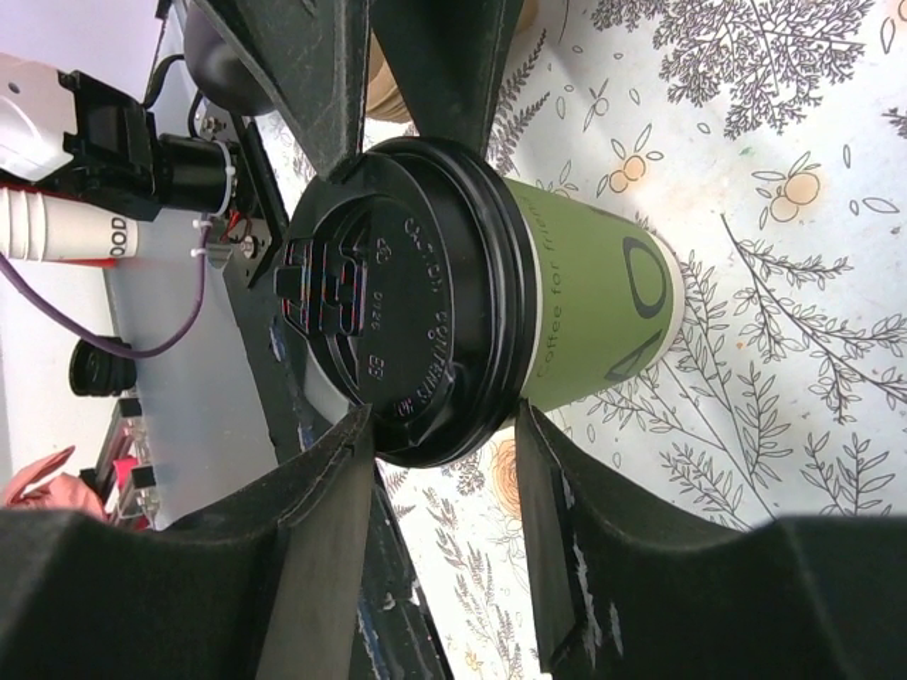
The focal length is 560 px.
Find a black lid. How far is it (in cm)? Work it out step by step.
Pixel: (404, 279)
Opposite edges: (345, 180), (508, 413)
Apparent size = √((508 − 345)² + (413 − 180)²) = 284 px
Physical size ≈ 7.2 cm
Distance = focal length × physical size ÷ apparent size = 560 × 7.2 ÷ 284 = 14.2 cm
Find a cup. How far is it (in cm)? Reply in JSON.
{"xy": [43, 227], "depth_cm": 69.3}
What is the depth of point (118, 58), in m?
0.673
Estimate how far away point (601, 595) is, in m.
0.063
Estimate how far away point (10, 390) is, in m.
1.622
